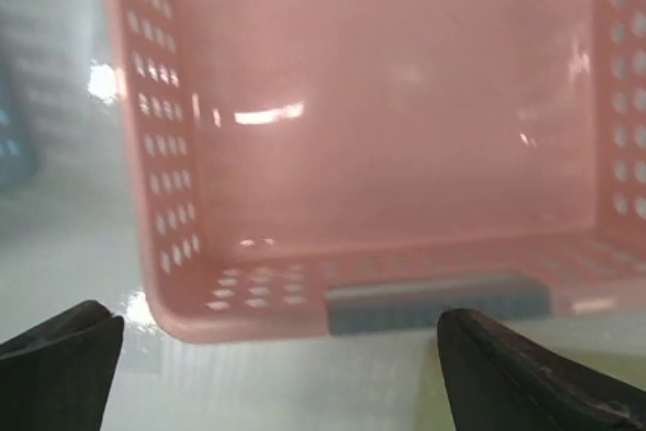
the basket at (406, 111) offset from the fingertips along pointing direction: 5.9 in
